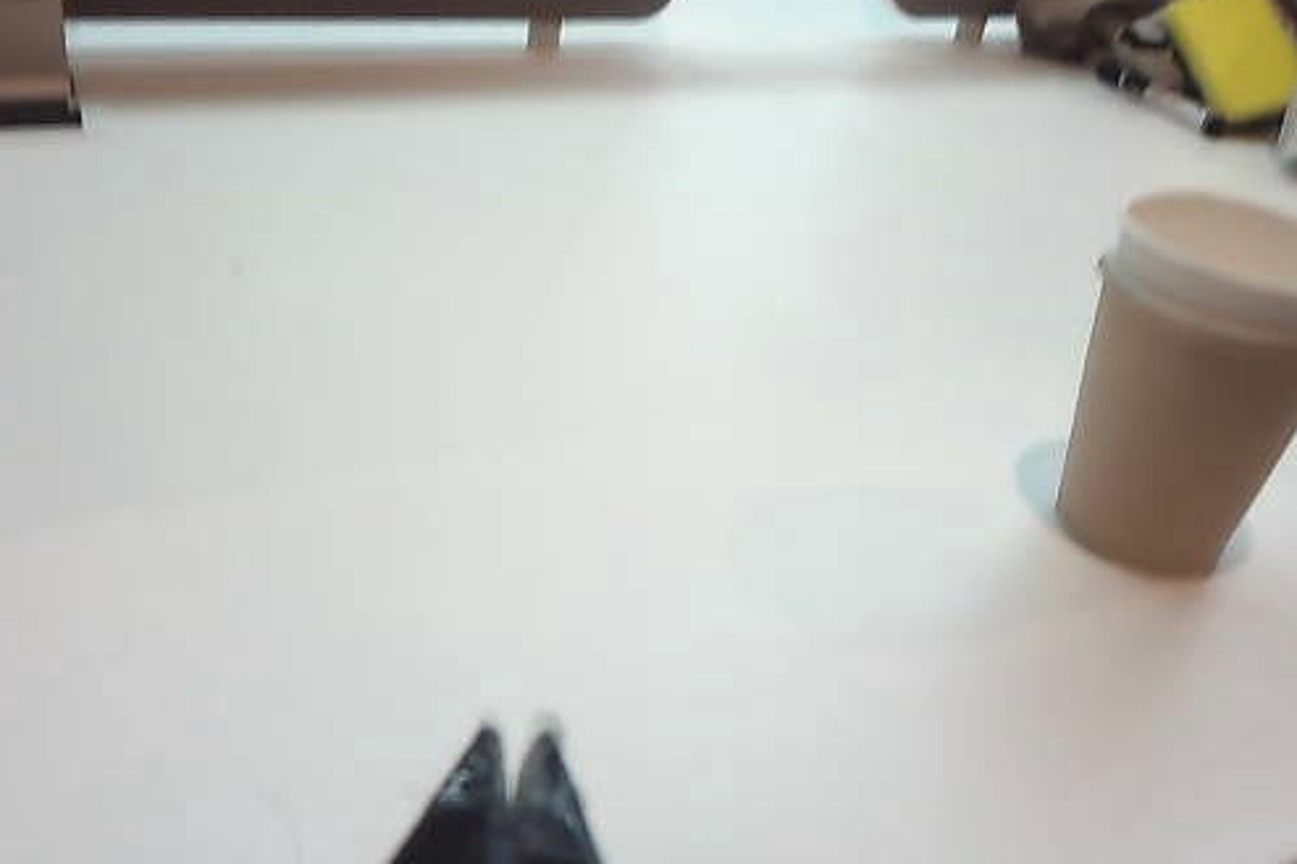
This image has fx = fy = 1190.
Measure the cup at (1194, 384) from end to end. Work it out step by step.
Physical size ≈ 12.1 cm
Edge pixels: (1119, 560), (1269, 210)
Apparent size = sqrt((1269 - 1119)^2 + (560 - 210)^2) = 381 px
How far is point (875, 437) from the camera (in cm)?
44.6
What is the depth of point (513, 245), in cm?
55.9
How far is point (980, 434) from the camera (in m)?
0.46
